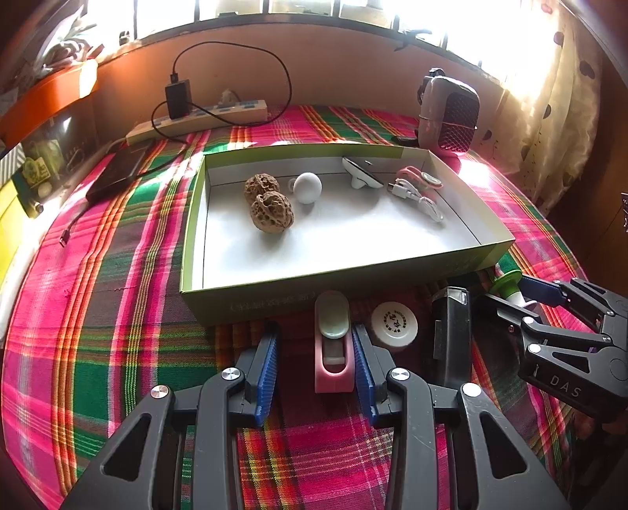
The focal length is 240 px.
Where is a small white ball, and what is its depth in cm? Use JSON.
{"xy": [308, 187], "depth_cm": 18.5}
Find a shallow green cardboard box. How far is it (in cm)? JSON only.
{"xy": [274, 303], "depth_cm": 12.0}
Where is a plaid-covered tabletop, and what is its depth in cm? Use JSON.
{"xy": [117, 305], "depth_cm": 12.5}
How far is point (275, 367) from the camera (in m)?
0.099
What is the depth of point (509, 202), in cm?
27.0
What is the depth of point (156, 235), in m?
0.169
